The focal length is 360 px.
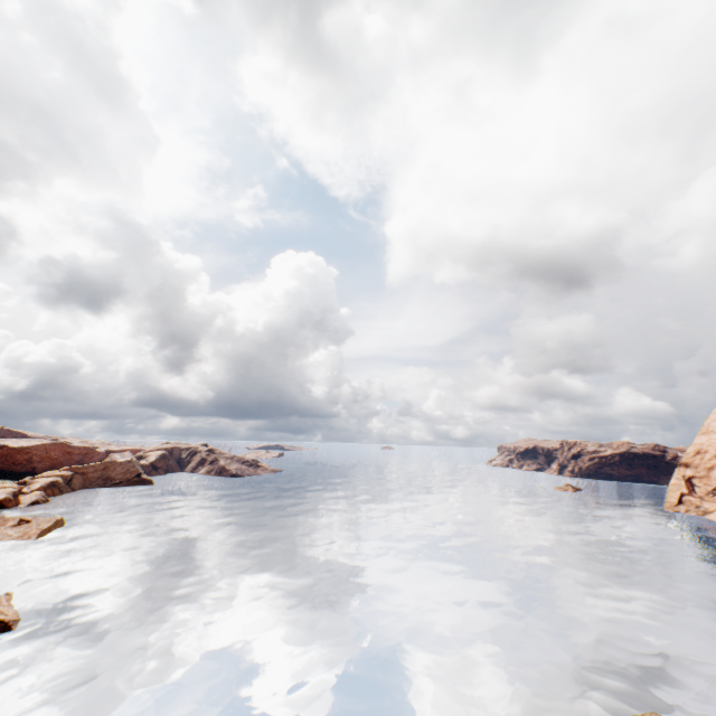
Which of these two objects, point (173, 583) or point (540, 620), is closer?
point (540, 620)

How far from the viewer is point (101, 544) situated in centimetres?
5184

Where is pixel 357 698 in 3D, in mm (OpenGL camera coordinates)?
(-36, -22049, -23172)

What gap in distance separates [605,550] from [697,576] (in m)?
10.9

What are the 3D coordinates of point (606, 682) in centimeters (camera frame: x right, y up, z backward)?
(1752, -2288, -2520)

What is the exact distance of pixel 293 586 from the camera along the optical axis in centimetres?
3941

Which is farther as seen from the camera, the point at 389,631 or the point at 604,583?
the point at 604,583

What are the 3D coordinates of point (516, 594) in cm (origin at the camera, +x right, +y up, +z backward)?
(1716, -2565, -3881)

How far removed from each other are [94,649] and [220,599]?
10933mm

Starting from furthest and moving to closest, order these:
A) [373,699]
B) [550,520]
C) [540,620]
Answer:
[550,520] → [540,620] → [373,699]

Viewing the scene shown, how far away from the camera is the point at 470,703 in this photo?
23016 millimetres

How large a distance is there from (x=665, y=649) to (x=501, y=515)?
4896 centimetres

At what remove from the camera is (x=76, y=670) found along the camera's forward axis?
25.1 metres

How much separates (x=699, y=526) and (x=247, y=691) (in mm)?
90149

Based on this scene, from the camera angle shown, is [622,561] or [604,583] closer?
[604,583]

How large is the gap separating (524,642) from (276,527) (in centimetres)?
4388

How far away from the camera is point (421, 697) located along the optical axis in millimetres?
23391

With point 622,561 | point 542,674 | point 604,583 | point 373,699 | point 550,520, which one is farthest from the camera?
point 550,520

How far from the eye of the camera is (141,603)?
3475 cm

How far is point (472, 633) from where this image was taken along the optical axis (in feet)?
102

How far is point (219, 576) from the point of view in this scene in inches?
1635

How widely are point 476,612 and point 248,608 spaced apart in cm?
2194

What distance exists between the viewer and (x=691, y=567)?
48.3 metres
